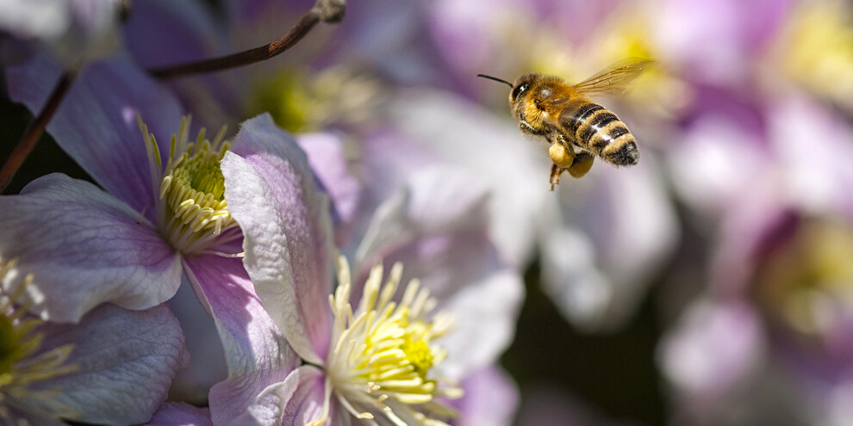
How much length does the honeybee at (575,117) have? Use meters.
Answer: I'd put the honeybee at (575,117) at 0.016 m.
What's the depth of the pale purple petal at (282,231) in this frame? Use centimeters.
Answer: Estimated at 10.7 cm.
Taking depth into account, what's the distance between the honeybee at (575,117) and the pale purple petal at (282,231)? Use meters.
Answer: Approximately 0.032 m.
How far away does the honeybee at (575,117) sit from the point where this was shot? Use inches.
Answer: It's 4.8 in away.
